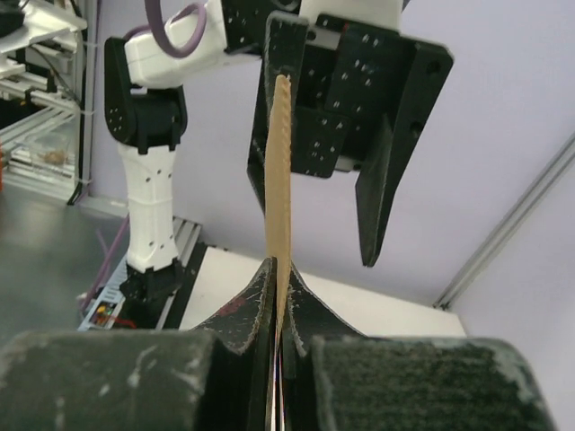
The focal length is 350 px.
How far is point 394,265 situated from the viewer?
3.195 ft

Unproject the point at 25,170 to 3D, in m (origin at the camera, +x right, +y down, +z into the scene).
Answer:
(-0.642, -0.118, 0.854)

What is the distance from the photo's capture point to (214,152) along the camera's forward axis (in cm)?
80.6

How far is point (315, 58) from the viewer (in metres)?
0.19

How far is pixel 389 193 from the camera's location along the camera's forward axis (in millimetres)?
193

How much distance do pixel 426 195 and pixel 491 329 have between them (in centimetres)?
36.5

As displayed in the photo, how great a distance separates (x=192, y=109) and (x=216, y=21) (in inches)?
17.65

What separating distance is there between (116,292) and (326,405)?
0.73 m

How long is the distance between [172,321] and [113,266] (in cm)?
18.2

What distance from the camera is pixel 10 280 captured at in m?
0.61

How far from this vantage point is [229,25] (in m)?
0.31

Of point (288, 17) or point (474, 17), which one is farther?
point (474, 17)

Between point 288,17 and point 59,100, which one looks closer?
point 288,17

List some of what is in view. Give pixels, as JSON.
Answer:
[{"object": "filter", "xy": [280, 171]}]

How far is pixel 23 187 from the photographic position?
0.81 metres

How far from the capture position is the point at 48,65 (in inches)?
27.85

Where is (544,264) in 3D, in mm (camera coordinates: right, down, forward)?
(567, 102, 769)

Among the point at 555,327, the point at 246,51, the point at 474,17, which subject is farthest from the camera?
the point at 555,327
